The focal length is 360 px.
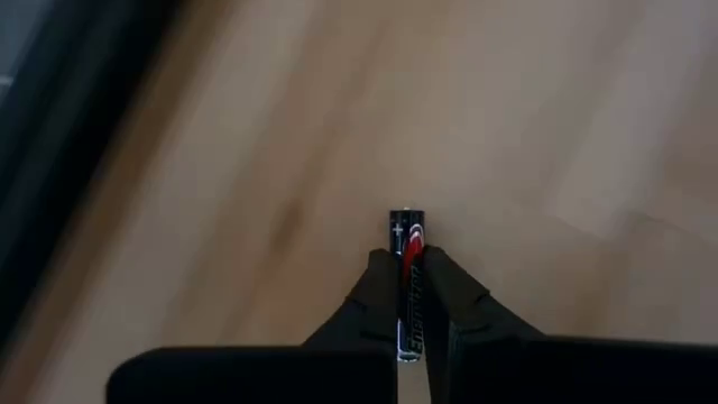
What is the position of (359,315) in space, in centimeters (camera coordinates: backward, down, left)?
(-6.7, 2.0, 0.0)

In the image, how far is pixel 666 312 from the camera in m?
0.101

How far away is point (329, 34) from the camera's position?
0.110m

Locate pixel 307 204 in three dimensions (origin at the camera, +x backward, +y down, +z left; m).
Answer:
(-0.109, 0.000, 0.016)

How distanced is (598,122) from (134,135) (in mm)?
140

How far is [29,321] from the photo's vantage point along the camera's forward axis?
0.113 metres

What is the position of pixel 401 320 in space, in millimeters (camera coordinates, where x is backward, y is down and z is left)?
(-93, 30, -10)

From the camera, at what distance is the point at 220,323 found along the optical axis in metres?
0.109

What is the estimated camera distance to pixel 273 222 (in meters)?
0.109

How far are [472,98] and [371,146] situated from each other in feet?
0.108

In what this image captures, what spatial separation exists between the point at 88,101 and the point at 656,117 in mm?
170

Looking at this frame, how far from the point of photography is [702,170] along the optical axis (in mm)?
102

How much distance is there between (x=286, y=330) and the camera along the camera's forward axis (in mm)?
108

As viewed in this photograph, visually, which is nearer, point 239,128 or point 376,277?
point 376,277

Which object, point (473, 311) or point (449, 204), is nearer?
point (473, 311)

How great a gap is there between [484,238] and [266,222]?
0.064 m

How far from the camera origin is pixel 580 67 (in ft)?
0.344

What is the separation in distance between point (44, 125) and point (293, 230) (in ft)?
0.268

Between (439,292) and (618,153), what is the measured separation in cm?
7.2

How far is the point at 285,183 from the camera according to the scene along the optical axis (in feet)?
0.359

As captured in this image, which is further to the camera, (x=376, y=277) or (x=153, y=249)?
(x=153, y=249)
